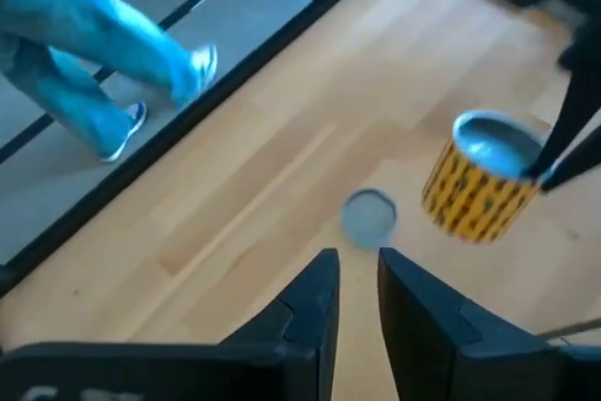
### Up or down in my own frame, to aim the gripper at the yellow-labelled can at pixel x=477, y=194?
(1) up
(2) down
2

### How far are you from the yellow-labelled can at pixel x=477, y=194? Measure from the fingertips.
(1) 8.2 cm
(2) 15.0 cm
2

